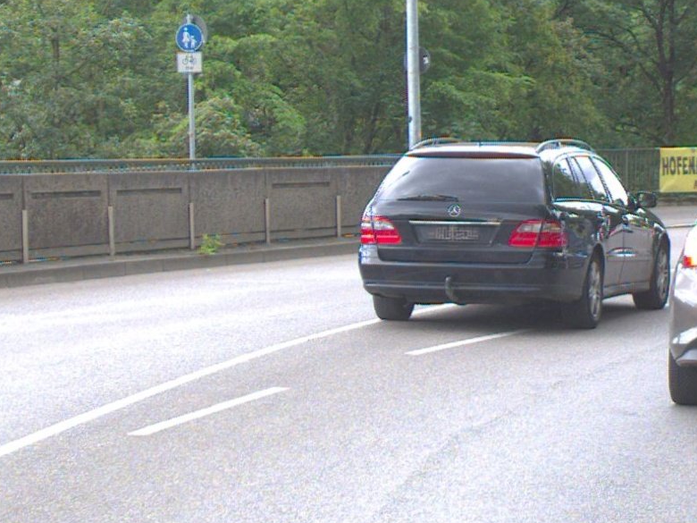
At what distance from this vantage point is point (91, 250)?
1237 inches

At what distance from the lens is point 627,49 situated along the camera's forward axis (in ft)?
213

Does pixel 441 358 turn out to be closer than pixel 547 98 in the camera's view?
Yes

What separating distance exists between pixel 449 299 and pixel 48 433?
7735 mm

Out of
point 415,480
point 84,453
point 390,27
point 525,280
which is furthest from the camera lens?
point 390,27

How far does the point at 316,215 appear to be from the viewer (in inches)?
1458

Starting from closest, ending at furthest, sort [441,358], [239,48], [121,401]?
[121,401] → [441,358] → [239,48]

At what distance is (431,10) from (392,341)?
3107 centimetres

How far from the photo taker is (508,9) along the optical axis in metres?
56.2

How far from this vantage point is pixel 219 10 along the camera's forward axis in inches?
2068

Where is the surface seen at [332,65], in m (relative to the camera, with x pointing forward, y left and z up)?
(56.31, 0.29, 3.58)

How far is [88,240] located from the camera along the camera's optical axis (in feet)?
103

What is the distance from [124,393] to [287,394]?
0.98 meters

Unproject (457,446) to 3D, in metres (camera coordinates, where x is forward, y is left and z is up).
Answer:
(15.65, -0.56, -0.94)

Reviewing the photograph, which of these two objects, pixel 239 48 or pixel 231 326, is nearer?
pixel 231 326

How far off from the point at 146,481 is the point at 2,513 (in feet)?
4.52

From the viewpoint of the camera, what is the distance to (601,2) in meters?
63.9

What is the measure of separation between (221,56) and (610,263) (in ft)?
74.7

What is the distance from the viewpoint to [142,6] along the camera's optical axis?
56.8 m

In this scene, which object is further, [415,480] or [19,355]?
[19,355]

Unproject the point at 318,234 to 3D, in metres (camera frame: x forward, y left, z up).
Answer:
(37.08, 0.36, 0.32)

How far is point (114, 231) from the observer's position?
31954mm

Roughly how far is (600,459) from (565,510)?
87.0 inches
